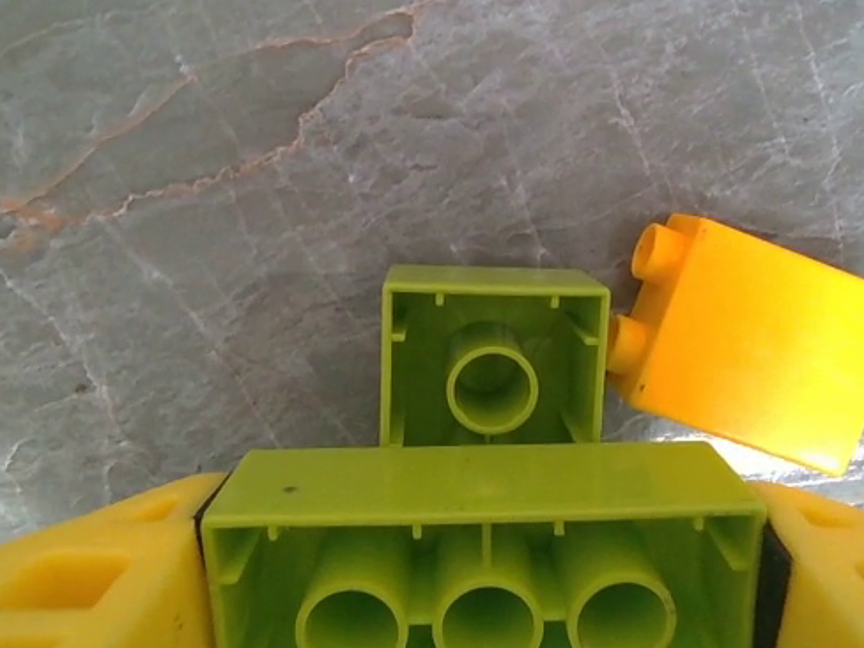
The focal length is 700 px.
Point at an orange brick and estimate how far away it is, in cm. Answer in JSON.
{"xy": [767, 340], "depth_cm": 10.8}
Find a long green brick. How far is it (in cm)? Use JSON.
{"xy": [480, 494], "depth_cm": 7.8}
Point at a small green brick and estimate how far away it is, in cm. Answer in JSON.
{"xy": [493, 358], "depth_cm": 10.5}
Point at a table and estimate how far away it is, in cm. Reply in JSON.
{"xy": [186, 101], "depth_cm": 11.2}
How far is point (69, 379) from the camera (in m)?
0.12
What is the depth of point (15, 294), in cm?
11.4
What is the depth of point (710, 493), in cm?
7.9
